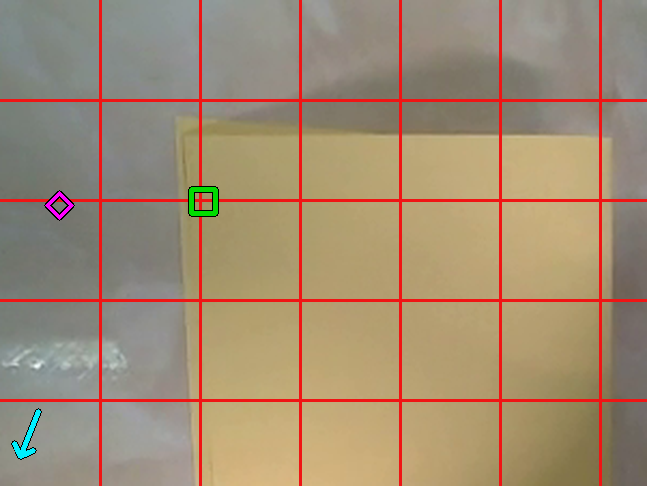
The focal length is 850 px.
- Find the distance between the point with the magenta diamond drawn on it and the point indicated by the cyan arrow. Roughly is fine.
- 4 centimetres.
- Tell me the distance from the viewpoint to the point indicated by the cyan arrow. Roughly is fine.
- 13 centimetres.
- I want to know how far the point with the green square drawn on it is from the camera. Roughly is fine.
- 14 centimetres.
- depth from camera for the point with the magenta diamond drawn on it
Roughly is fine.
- 13 centimetres.
